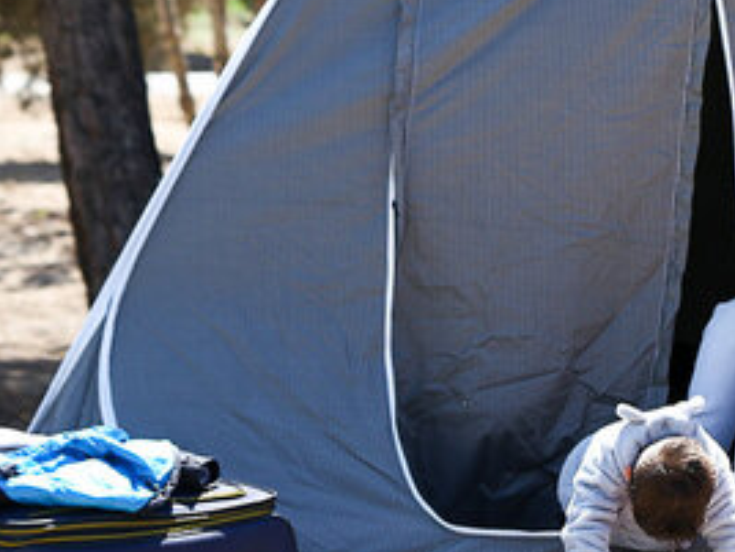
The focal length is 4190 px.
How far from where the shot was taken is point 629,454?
944 centimetres

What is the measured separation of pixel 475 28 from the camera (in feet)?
36.1

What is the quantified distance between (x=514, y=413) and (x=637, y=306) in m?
0.45

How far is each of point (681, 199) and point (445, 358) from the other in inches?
30.6

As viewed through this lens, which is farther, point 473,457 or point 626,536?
point 473,457

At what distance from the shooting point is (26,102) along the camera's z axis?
1474 inches

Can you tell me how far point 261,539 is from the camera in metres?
9.27

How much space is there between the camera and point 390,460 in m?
10.4

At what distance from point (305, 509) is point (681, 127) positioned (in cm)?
169

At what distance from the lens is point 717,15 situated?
438 inches

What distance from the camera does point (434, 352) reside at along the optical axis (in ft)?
37.4

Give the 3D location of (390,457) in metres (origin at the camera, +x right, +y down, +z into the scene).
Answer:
(0.06, 0.45, 10.40)

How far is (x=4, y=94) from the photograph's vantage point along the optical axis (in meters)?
46.5

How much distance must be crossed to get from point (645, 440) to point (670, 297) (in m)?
1.97

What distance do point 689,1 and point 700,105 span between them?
38cm

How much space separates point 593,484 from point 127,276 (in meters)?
1.91

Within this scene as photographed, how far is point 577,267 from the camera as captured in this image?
37.3 ft

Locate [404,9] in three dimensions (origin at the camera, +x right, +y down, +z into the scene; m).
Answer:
(0.10, -0.70, 11.04)

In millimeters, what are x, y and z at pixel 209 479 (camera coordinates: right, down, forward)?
(-354, 456, 9436)
